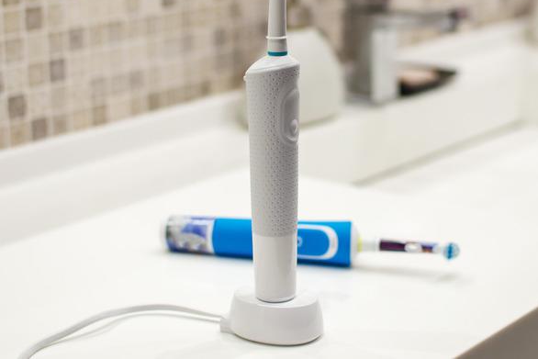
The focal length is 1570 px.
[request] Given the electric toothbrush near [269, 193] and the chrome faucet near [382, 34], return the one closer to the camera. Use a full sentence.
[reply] In the depth comparison of the electric toothbrush near [269, 193] and the chrome faucet near [382, 34], the closer one is the electric toothbrush.
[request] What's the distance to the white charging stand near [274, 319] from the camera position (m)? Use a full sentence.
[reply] The estimated depth of the white charging stand near [274, 319] from the camera is 0.99 metres.
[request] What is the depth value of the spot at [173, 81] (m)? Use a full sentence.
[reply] Along the camera's viewing axis, the spot at [173, 81] is 1.45 metres out.
